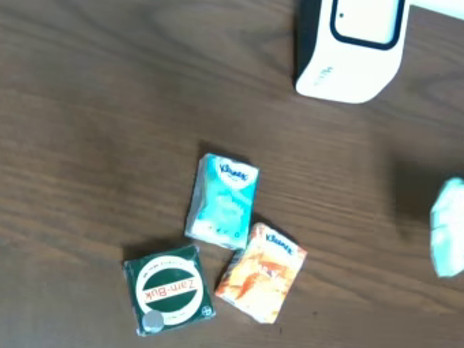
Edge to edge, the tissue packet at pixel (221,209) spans 53 millimetres.
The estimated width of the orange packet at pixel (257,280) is 53 millimetres.
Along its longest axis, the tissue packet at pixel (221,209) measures 76 millimetres.
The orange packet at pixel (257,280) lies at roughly 373 millimetres from the camera.
